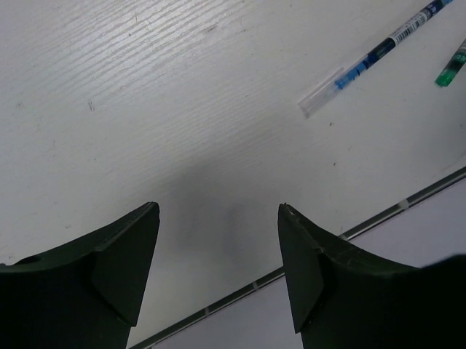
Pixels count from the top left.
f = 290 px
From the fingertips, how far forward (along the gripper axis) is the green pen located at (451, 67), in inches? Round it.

Approx. 5 inches

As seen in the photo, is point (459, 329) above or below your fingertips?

Below

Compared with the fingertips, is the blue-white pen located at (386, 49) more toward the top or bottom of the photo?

Top

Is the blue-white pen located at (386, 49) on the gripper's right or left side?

Right

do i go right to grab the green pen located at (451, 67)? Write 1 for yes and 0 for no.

1

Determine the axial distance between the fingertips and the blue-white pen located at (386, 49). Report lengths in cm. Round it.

Approx. 13 centimeters

